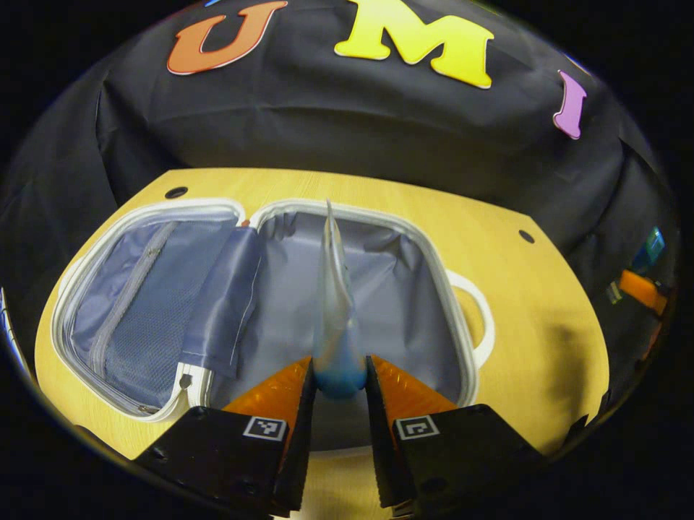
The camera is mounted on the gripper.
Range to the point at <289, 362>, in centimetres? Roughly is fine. 19 centimetres
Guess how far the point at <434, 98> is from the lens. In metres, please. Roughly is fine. 0.36 metres
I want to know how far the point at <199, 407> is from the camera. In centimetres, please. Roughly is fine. 6 centimetres
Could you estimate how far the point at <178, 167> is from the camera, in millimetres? 467 millimetres
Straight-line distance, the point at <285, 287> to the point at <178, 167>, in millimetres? 556 millimetres
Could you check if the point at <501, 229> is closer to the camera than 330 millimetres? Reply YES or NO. NO
